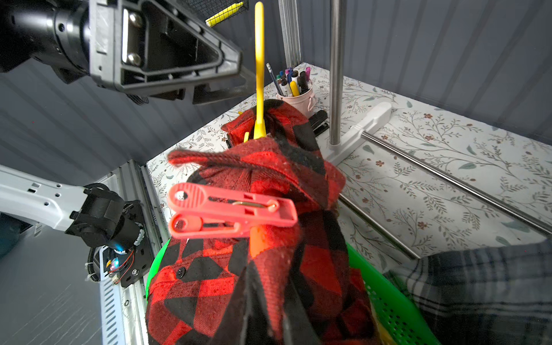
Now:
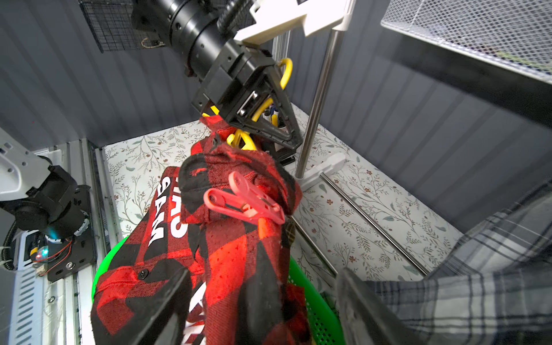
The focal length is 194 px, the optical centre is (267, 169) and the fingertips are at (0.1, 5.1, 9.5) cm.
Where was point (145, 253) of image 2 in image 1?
[183, 251]
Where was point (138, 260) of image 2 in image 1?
[178, 259]
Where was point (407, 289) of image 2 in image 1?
[520, 257]
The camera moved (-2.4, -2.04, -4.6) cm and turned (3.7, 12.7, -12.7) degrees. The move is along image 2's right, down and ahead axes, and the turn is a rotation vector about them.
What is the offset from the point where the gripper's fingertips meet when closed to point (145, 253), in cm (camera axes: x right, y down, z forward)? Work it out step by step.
Match in image 1: (183, 251)
Lens distortion: small
With the camera's turn undone = (183, 251) rotated by (-3.7, -12.7, 12.7) degrees = (100, 250)
Parallax in x = 100 - 145 = -45 px
Pixels from centre = 100 - 267 = -167 px
Depth = (focal length * move right - pixels from centre * move ahead) / parallax = (194 * (-2.4) - (-167) * (-4.6)) / (-45) = (-465.6 - 768.2) / (-45) = -1233.8 / (-45) = 27.4 cm
Right of the camera ~ -17.4 cm
Down from the camera ~ 11.1 cm
From the fingertips = (right, down, depth) - fingertips = (-17.4, 11.1, 27.4) - (0.1, 5.1, 9.5) = (-17.5, 6.0, 17.9) cm
If I closed now, would that point be between the fingertips? no
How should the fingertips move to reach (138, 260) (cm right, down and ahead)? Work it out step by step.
Match in image 1: (178, 259)
Lens distortion: small
With the camera's turn undone = (178, 259) rotated by (-3.7, -12.7, 12.7) degrees = (91, 259)
Parallax in x = 91 - 138 = -47 px
Pixels from centre = 91 - 267 = -176 px
Depth = (focal length * move right - pixels from centre * move ahead) / parallax = (194 * (-2.4) - (-176) * (-4.6)) / (-47) = (-465.6 - 809.6) / (-47) = -1275.2 / (-47) = 27.1 cm
Right of the camera ~ -18.0 cm
Down from the camera ~ 12.0 cm
From the fingertips = (right, down, depth) - fingertips = (-18.0, 12.0, 27.1) - (0.1, 5.1, 9.5) = (-18.1, 6.9, 17.6) cm
If I closed now, would that point be between the fingertips? no
